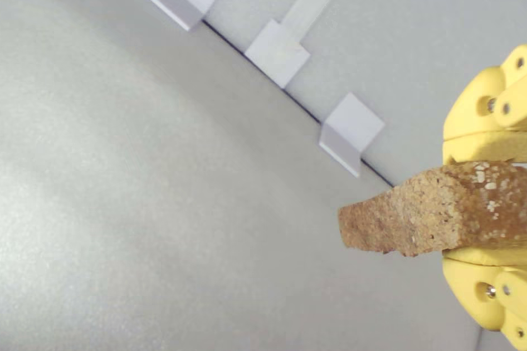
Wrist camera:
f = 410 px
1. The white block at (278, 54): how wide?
0.074 m
